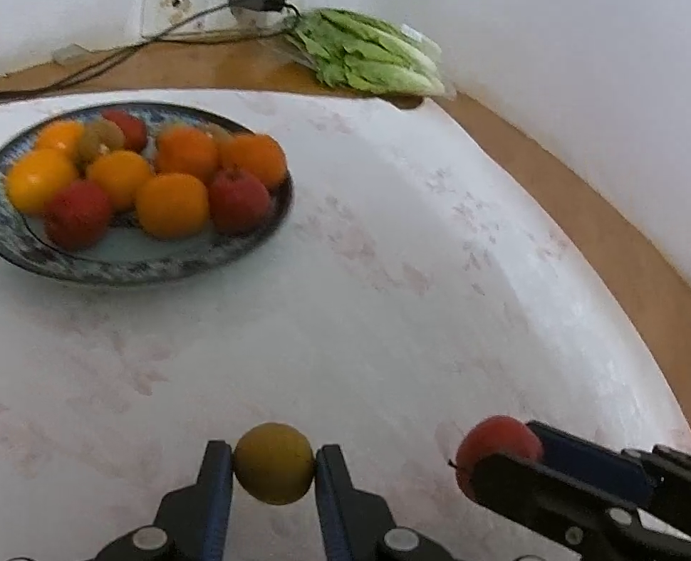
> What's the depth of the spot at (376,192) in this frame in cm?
29.8 centimetres or so.
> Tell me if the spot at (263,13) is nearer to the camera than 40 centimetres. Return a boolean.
False
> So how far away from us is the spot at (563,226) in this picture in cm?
Close to 40.6 centimetres.
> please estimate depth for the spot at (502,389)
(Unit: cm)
Its depth is about 21.1 centimetres.
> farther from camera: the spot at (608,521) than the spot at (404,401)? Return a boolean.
False
